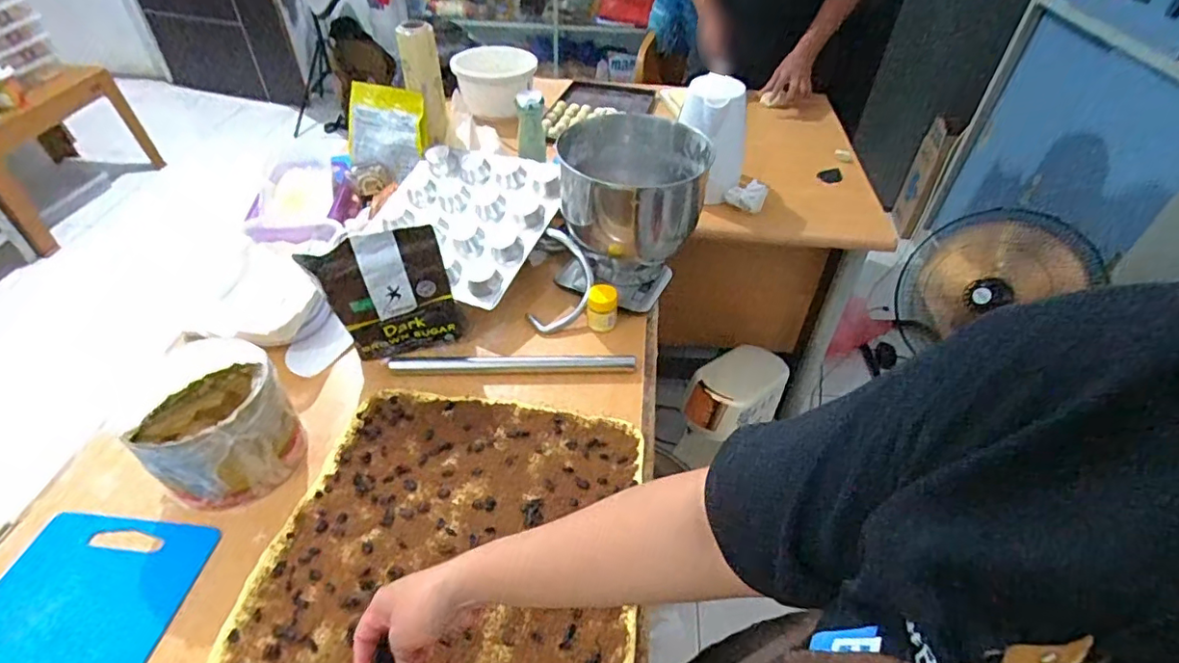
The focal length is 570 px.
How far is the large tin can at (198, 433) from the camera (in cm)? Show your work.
Endpoints: (163, 357), (276, 488)
Actual size: about 20.1 cm
Size in pixels = sqrt((276 - 163)^2 + (488 - 357)^2) = 173 px
Depth = focal length * actual size / size in pixels = 570 * 20.1 / 173 = 66.2 cm
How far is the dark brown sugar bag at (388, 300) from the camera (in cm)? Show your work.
Endpoints: (305, 270), (433, 228)
Actual size: about 18.4 cm
Size in pixels = sqrt((433 - 305)^2 + (270 - 228)^2) = 135 px
Depth = focal length * actual size / size in pixels = 570 * 18.4 / 135 = 77.7 cm
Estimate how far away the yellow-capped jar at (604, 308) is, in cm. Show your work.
Endpoints: (604, 283), (600, 332)
Actual size: about 7.5 cm
Size in pixels = sqrt((604 - 600)^2 + (332 - 283)^2) = 49 px
Depth = focal length * actual size / size in pixels = 570 * 7.5 / 49 = 87.2 cm
